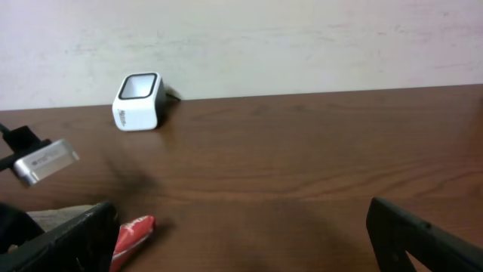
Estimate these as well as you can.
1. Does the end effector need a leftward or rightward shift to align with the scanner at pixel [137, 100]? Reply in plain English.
I'm going with left.
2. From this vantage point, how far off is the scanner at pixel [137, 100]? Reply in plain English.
It's about 0.464 m away.
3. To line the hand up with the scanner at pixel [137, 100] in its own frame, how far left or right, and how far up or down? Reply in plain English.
The gripper should go 0.196 m left and 0.061 m down.
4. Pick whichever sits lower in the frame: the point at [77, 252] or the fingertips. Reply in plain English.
The point at [77, 252] is lower in the frame.
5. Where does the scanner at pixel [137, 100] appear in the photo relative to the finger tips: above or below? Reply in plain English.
In the photo, the scanner at pixel [137, 100] is above the finger tips.
